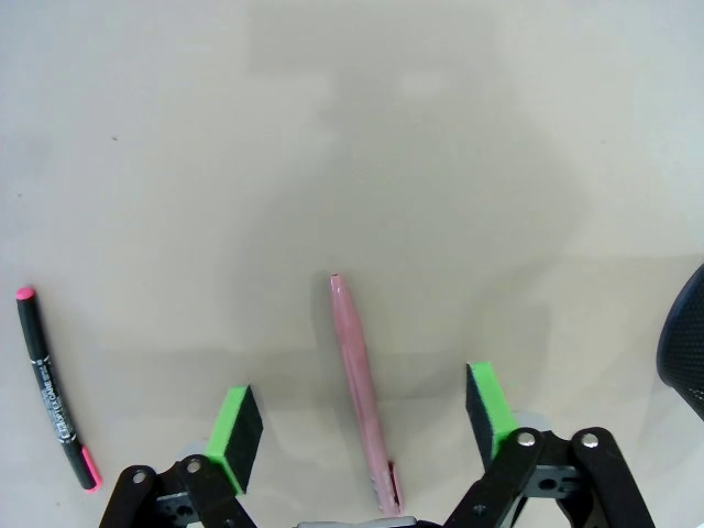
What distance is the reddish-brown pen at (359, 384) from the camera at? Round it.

15 cm

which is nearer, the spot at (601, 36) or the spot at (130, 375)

the spot at (601, 36)

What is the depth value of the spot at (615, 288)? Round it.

14 cm

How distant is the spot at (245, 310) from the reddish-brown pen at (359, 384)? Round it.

5 cm

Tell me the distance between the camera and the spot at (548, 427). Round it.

10 cm

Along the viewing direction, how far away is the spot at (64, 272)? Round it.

13 cm

